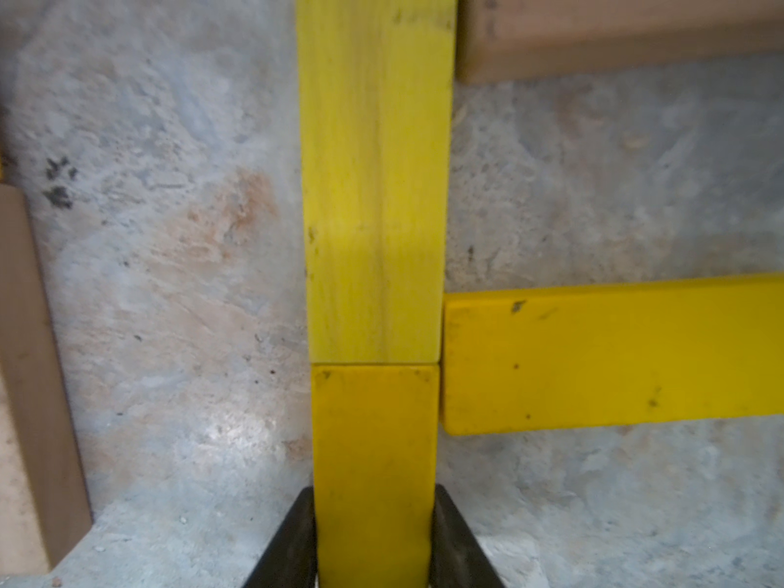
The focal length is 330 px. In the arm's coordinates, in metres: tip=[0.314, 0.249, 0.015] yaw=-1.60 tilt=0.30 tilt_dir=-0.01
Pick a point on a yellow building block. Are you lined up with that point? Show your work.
Yellow building block: pixel (375, 50)
Going straight down, the gripper lands at: (371, 500)
Error right in the picture ~ 0.000 m
Error up in the picture ~ 0.101 m
Picture right, in the arm's axes = (cos(yaw), sin(yaw)) = (cos(-1.60), sin(-1.60)) = (-0.029, -1.000)
Picture up, in the arm's axes = (-sin(yaw), cos(yaw)) = (1.000, -0.029)
Move = error right * picture right + error up * picture up = 0.000 * (-0.029, -1.000) + 0.101 * (1.000, -0.029) = (0.101, -0.003) m
New position = tip + move = (0.314, 0.249) + (0.101, -0.003) = (0.415, 0.246) m
Length of the move = sqrt(0.101**2 + (-0.003)**2) = 0.101 m
Lined up (within 0.02 m)? 0.101 >= 0.02, so no
